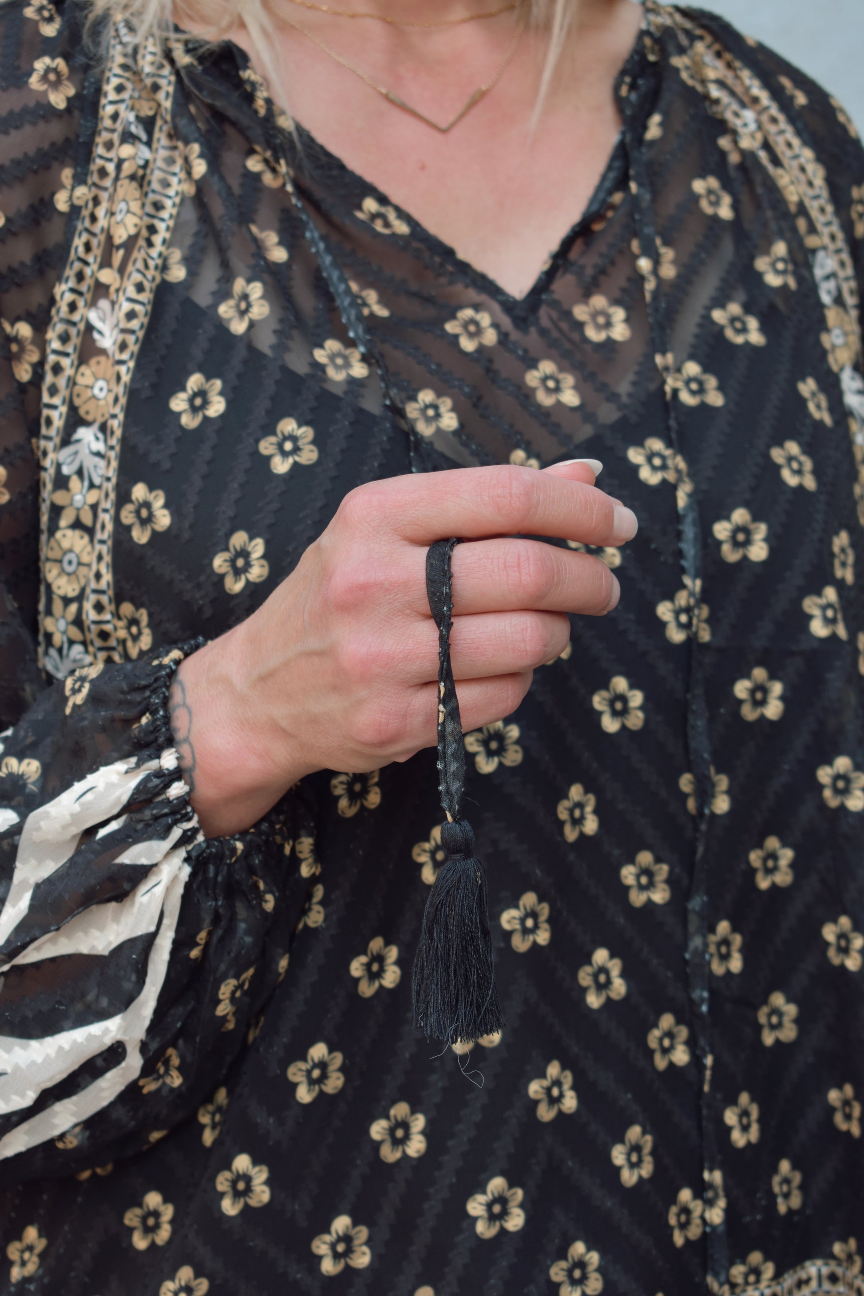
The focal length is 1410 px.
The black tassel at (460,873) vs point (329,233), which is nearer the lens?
It's the black tassel at (460,873).
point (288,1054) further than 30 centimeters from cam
yes
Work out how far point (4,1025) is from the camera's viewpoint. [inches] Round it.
19 inches or so.
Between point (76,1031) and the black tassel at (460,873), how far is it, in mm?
I get 149 millimeters.
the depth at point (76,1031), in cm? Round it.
48 centimeters.
